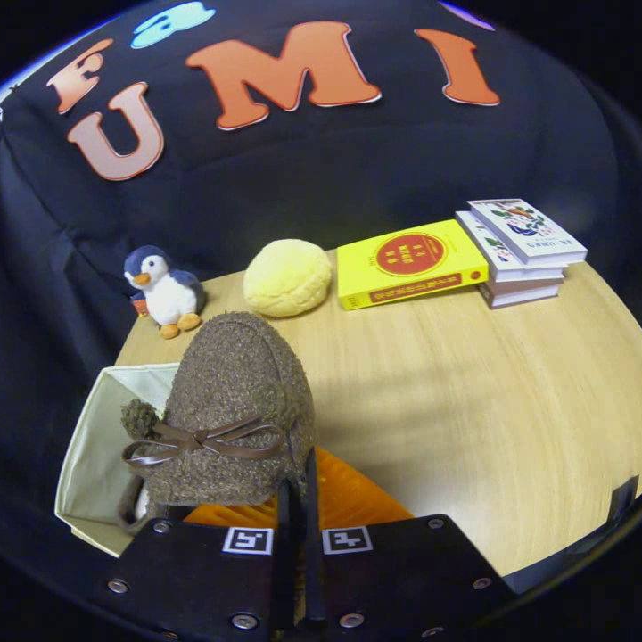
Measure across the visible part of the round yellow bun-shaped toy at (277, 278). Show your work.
True size: about 15.7 cm
Edges: (242, 278), (332, 278)
Size in pixels = 332 - 242 = 90 px
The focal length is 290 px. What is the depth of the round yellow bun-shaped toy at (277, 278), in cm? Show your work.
Depth = focal length * true size / size in pixels = 290 * 15.7 / 90 = 50.6 cm
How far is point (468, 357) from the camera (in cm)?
37.7
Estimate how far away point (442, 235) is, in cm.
49.0
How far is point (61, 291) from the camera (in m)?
0.697
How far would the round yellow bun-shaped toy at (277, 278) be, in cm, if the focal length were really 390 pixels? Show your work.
Depth = focal length * true size / size in pixels = 390 * 15.7 / 90 = 68.0 cm
